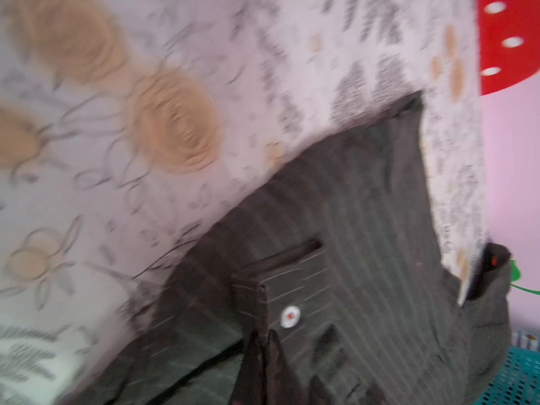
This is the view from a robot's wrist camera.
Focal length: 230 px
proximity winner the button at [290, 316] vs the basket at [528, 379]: The button
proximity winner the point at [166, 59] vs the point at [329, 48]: The point at [166, 59]
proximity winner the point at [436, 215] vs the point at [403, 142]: The point at [403, 142]
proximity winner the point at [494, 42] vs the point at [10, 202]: The point at [10, 202]
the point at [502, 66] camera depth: 308 mm
